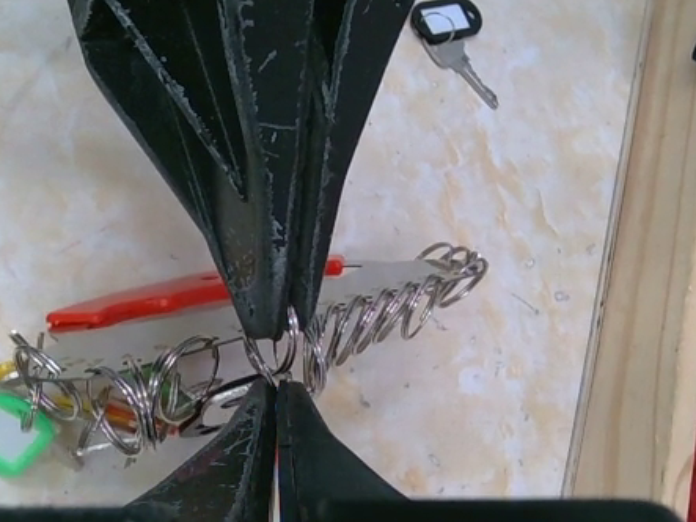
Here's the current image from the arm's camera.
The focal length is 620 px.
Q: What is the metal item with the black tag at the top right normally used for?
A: Opening a lock.
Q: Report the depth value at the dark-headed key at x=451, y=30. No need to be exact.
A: 13 in
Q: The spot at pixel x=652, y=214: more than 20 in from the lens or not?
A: No
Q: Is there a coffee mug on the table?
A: No, there is no coffee mug in view.
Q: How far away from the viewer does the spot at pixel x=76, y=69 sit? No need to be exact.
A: 9 in
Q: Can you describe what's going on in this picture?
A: Black gripper fingers reach in from the top and bottom of the view, close to a chain of linked silver metal rings on a pale, mottled surface. A long red object lies behind the rings, and a bright green item is at the left edge. A key with a black tag sits apart at the upper right, near a strip of light wood.
